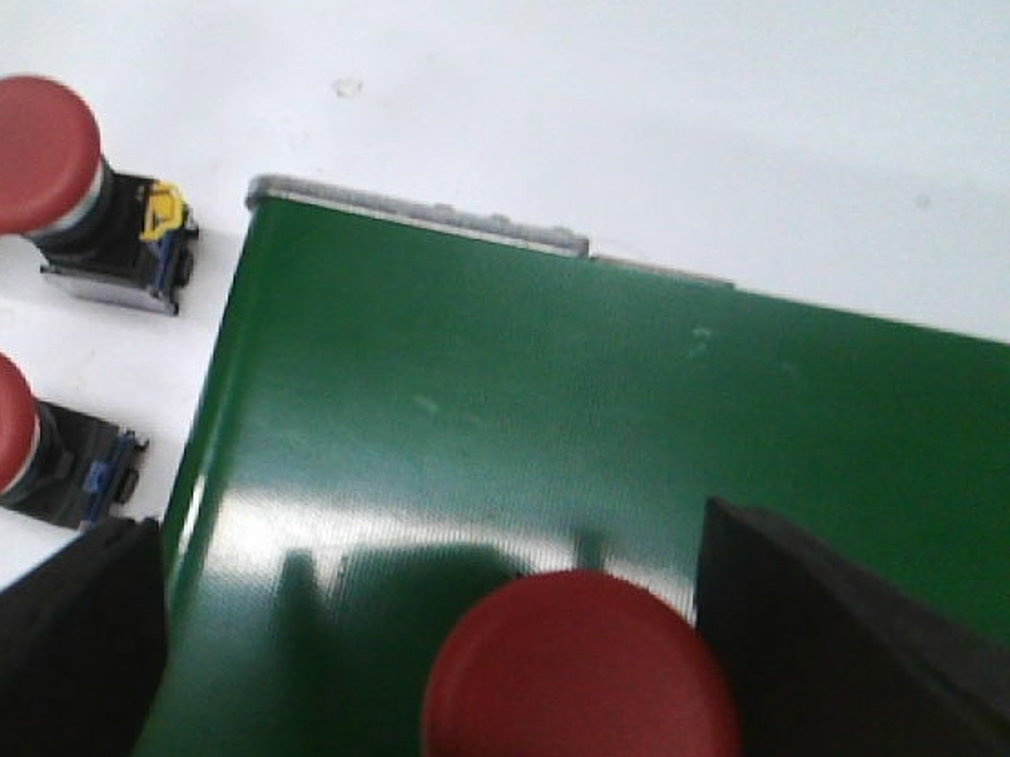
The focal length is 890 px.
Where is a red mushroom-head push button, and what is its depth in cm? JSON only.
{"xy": [578, 715], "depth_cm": 9.7}
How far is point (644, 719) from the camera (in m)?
0.097
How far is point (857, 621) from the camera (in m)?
0.082
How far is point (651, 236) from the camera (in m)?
0.275
